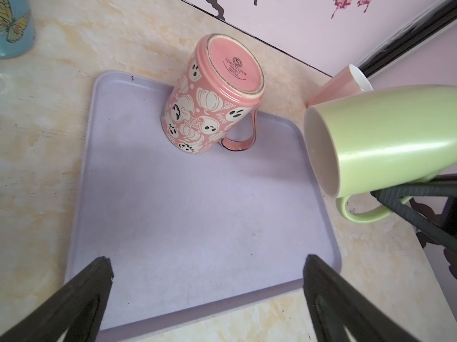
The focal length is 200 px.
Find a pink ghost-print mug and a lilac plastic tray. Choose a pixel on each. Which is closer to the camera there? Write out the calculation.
Pink ghost-print mug: pixel (219, 89), depth ≈ 18.8 cm
Lilac plastic tray: pixel (207, 245), depth ≈ 23.7 cm
Compare the depths: 18.8 < 23.7
Closer to the camera: pink ghost-print mug
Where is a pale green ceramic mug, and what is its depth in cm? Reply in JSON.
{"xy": [383, 138], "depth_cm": 15.7}
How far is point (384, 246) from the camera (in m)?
0.430
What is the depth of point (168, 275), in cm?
20.5
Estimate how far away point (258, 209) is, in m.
0.295
